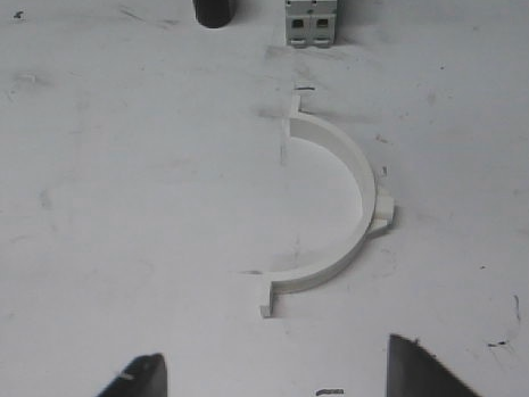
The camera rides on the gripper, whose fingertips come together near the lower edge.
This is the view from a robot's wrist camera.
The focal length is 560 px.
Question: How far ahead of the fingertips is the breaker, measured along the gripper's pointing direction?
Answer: around 32.1 cm

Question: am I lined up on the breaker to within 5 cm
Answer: no

